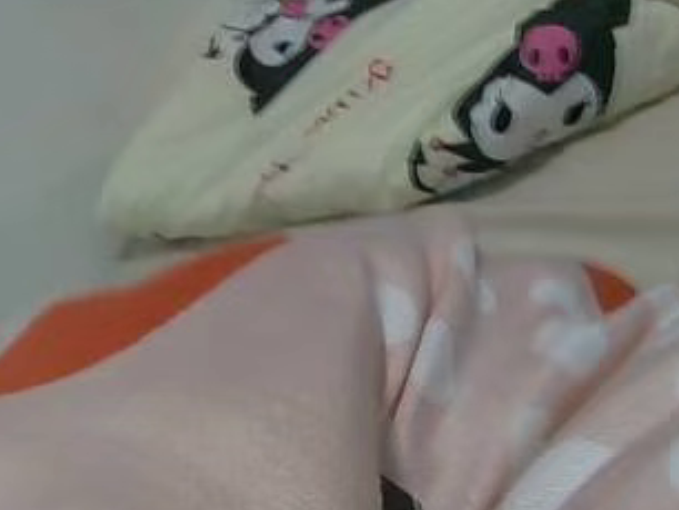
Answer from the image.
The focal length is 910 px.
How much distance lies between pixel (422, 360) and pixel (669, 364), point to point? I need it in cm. 3.0 centimeters
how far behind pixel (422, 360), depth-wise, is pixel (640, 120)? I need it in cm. 58.0 centimeters
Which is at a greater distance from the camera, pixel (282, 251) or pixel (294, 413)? pixel (282, 251)
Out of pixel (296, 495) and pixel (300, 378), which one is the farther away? pixel (300, 378)
